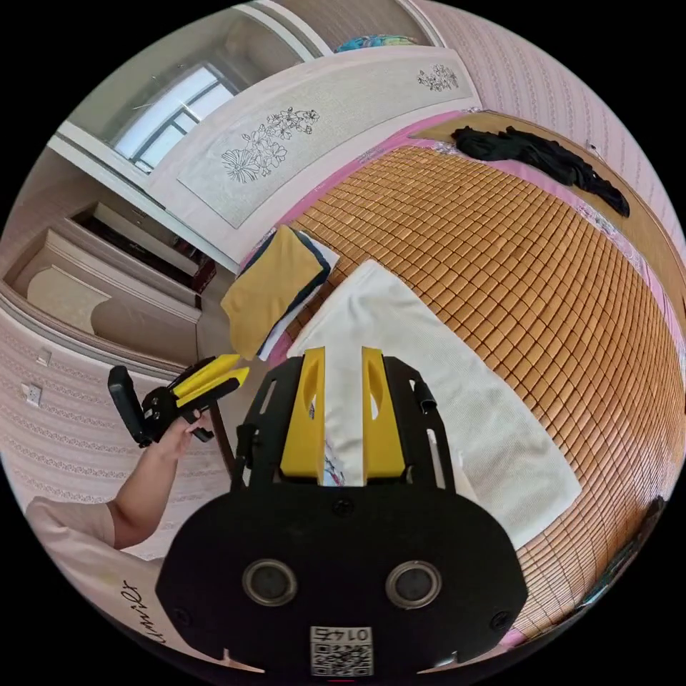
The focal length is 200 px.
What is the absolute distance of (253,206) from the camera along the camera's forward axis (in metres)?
0.669

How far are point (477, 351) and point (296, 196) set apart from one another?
0.922 m

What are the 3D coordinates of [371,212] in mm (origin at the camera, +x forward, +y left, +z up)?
(542, -84, 437)

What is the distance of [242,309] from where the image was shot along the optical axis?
52.7cm

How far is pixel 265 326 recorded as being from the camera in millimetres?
484

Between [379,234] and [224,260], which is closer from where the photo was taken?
[379,234]

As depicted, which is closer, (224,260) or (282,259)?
(282,259)

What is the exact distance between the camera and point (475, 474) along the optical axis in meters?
0.247

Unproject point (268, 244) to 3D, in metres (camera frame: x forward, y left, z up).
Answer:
(0.526, 0.231, 0.322)

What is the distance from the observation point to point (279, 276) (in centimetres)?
47.7

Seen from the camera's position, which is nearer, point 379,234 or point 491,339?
point 491,339

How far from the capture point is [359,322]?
394 millimetres

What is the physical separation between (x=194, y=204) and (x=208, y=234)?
5.66 inches

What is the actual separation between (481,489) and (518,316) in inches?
12.54

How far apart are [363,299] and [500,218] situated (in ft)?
1.452

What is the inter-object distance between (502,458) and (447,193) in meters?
0.687

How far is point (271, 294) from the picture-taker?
18.94 inches

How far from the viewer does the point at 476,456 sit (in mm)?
254

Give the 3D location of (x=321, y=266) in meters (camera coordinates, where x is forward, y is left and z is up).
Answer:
(0.413, 0.053, 0.186)

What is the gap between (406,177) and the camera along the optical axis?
0.541 m

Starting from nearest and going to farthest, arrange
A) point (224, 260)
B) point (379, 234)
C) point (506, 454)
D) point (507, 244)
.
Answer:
point (506, 454), point (507, 244), point (379, 234), point (224, 260)

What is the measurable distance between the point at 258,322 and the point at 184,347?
2017mm

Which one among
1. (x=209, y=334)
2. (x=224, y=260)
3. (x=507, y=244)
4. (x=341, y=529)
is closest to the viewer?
(x=341, y=529)
